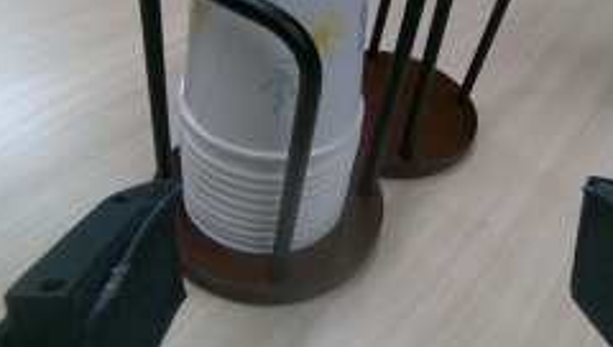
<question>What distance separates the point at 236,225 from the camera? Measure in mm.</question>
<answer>220 mm</answer>
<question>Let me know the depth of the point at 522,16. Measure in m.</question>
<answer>0.441 m</answer>
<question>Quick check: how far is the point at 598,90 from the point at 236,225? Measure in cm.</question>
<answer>28.7 cm</answer>
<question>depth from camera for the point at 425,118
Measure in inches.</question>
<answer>12.2 in</answer>
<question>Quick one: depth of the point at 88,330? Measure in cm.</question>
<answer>6.5 cm</answer>
